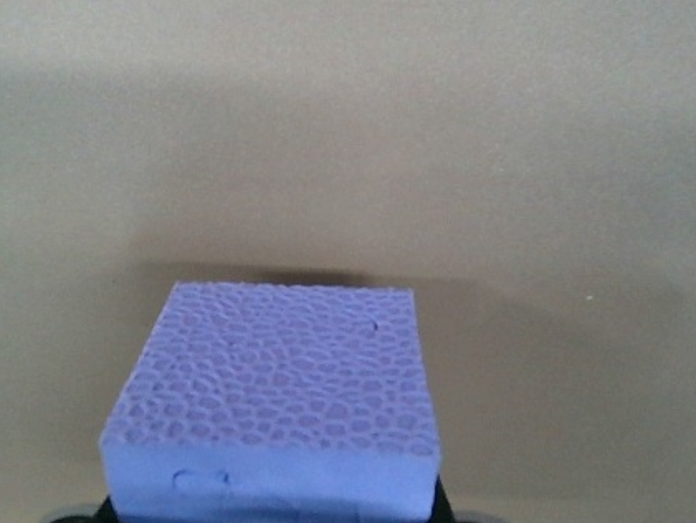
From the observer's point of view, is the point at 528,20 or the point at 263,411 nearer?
the point at 263,411

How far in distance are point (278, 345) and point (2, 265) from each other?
0.113 m

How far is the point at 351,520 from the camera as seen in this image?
0.114m

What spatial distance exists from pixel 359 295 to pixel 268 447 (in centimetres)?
5.7

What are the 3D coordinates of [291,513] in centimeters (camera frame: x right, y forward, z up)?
(-1.0, 11.3, -4.4)

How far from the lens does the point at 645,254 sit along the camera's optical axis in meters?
0.189

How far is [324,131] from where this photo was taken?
0.175 meters

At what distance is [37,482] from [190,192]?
0.137m

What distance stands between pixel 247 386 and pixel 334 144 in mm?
80

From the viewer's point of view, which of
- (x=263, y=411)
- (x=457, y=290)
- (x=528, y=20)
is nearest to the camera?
(x=263, y=411)

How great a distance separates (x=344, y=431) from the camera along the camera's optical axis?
11.1cm

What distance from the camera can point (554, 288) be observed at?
0.639 ft

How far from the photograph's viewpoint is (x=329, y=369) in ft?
0.419

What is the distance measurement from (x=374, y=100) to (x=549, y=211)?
0.194 ft

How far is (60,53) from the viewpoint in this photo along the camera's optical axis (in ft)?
0.549

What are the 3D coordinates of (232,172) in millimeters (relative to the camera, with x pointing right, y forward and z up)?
(-33, 181, 25)

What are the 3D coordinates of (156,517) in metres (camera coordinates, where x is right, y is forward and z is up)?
(-0.034, 0.114, -0.046)

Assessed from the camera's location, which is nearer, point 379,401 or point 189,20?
point 379,401

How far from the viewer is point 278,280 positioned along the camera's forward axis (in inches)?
7.71

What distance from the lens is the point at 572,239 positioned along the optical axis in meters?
0.188

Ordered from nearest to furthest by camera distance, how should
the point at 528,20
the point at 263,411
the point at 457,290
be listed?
the point at 263,411 < the point at 528,20 < the point at 457,290

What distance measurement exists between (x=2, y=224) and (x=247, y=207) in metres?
0.076
